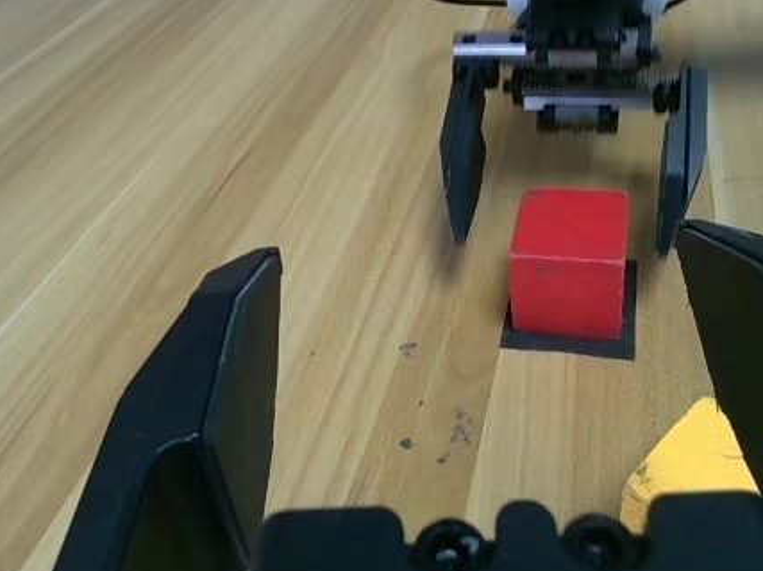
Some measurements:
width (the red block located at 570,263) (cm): 3.9
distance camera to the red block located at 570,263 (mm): 242
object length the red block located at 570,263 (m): 0.055
